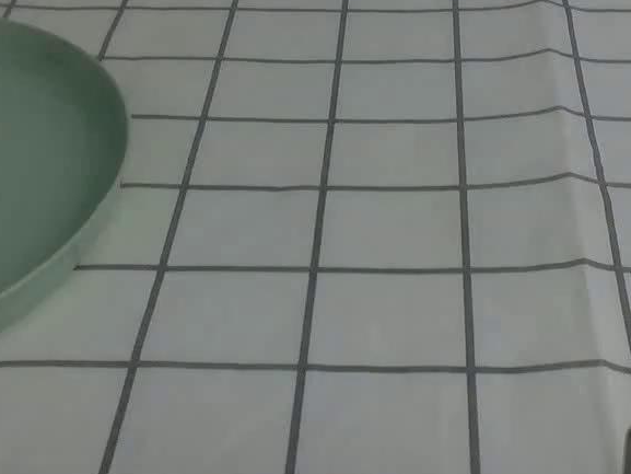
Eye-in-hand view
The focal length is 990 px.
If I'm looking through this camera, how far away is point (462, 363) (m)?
about 0.28 m
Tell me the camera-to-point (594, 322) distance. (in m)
about 0.29 m
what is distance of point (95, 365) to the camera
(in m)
about 0.29 m
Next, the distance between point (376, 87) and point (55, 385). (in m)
about 0.17 m
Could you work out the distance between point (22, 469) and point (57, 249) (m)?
about 0.08 m
